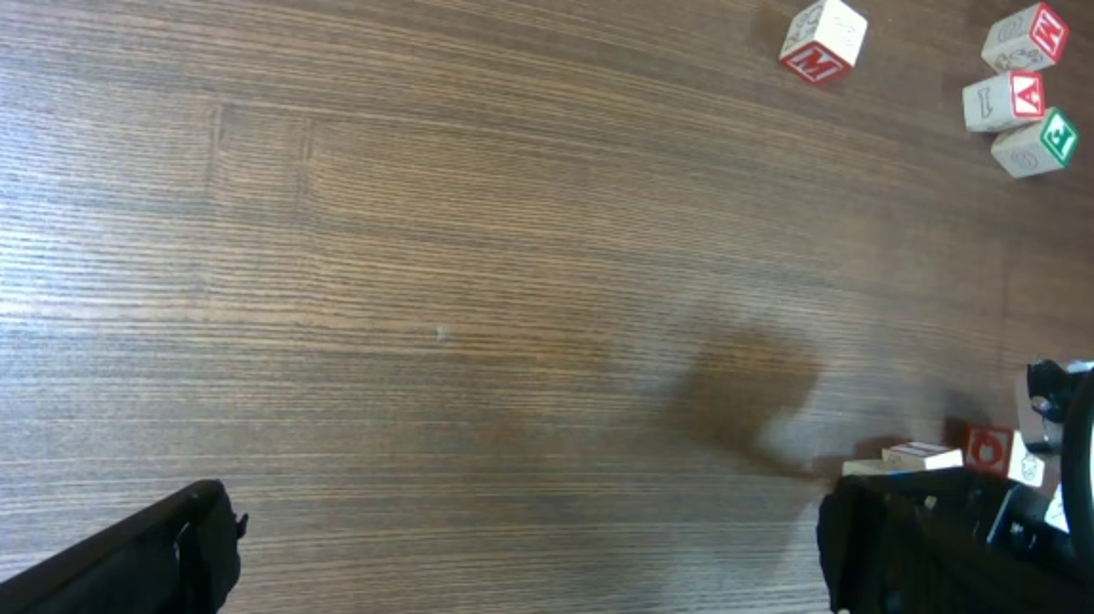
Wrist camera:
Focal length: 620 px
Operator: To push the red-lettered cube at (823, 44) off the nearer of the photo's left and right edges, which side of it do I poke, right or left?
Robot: left
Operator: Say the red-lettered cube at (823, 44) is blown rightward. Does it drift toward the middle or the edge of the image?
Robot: the edge
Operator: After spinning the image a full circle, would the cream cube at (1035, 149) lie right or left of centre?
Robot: right
